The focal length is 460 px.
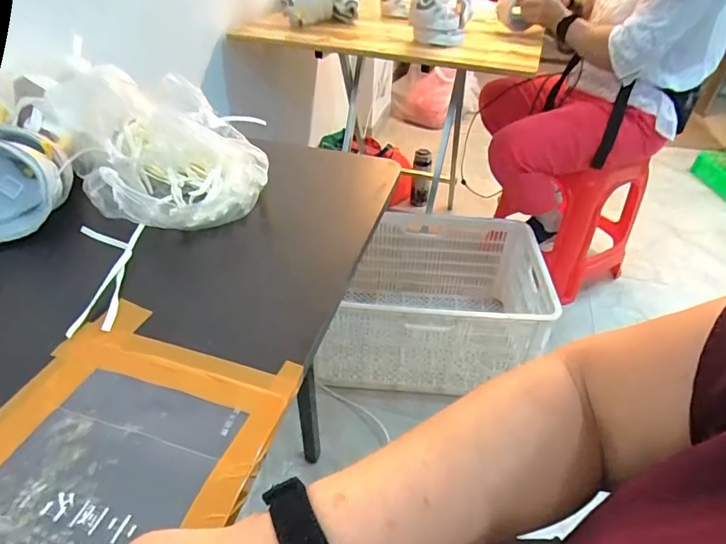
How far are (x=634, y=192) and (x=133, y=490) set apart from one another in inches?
71.78

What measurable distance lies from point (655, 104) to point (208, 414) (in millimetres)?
1500

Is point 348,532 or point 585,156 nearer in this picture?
point 348,532

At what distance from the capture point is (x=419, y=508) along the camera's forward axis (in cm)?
23.4

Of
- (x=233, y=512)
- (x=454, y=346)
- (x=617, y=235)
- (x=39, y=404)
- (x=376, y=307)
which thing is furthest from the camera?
(x=617, y=235)

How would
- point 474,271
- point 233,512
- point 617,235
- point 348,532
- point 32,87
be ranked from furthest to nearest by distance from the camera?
point 617,235, point 474,271, point 32,87, point 233,512, point 348,532

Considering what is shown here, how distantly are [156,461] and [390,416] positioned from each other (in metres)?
0.957

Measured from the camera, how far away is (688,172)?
2413 mm

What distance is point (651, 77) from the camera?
1.280 metres

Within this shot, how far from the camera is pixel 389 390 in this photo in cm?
129.2

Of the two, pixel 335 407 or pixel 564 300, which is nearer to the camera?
pixel 335 407

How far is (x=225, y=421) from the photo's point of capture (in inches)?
13.71

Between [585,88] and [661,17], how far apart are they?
0.289m

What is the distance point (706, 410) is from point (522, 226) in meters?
1.352

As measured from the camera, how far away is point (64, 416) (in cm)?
34.9

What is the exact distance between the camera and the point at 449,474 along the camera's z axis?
0.792 ft

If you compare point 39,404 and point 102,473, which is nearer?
point 102,473

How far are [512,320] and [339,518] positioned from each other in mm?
925

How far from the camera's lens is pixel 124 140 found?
0.595m

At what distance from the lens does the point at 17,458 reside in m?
0.323

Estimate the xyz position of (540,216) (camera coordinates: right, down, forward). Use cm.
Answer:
(61.4, -19.4, 159.6)

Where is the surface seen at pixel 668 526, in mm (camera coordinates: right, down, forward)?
(129, 107, 195)

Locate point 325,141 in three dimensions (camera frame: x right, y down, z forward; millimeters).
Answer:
(-178, -617, 2171)
